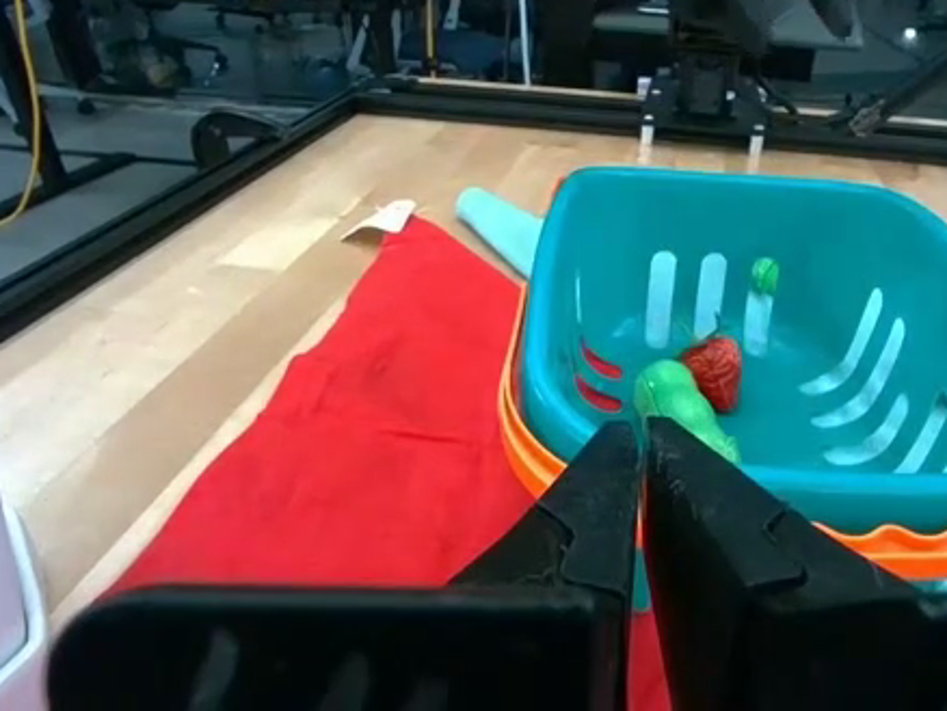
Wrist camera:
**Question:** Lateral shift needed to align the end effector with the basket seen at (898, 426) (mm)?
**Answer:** right: 123 mm

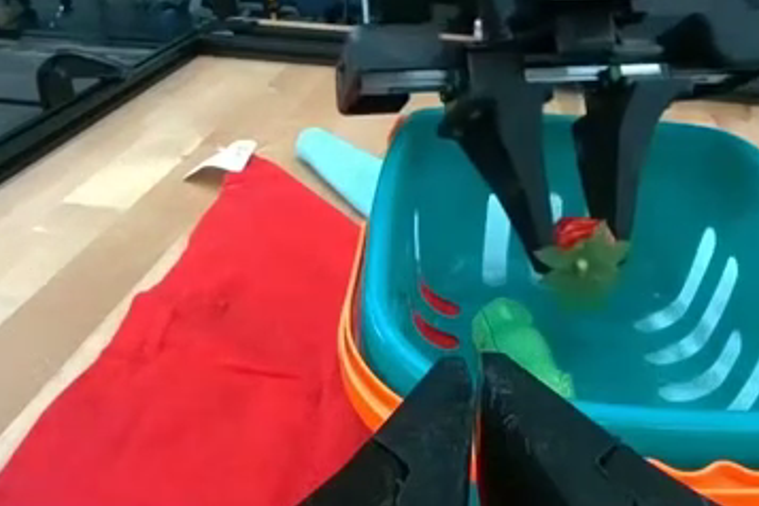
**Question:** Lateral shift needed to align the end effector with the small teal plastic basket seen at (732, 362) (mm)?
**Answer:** right: 125 mm

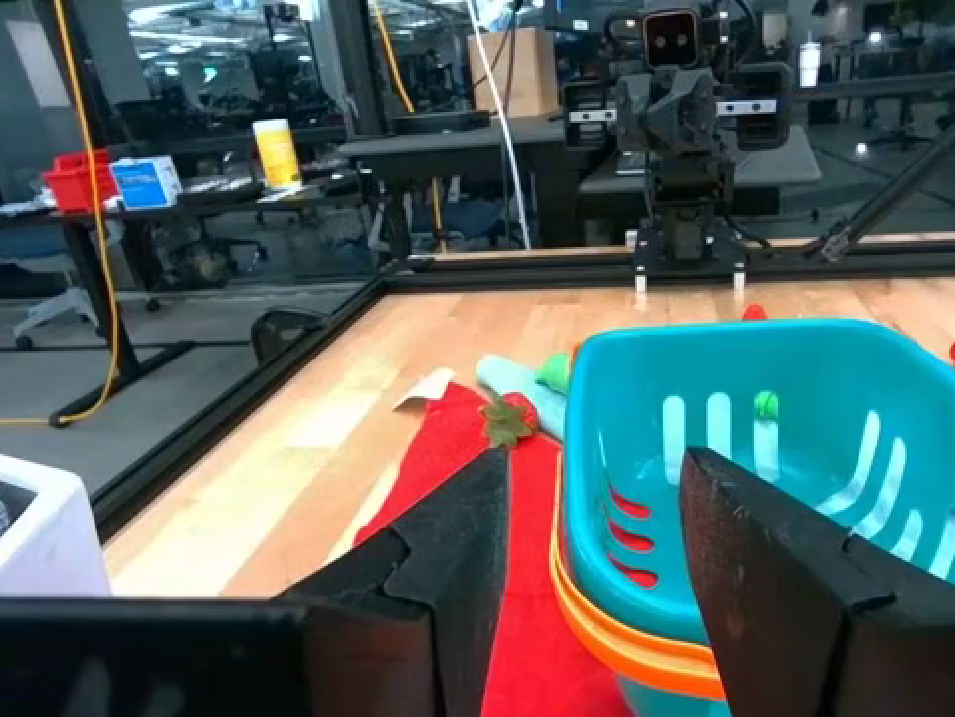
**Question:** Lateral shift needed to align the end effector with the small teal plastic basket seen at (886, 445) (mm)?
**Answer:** right: 159 mm

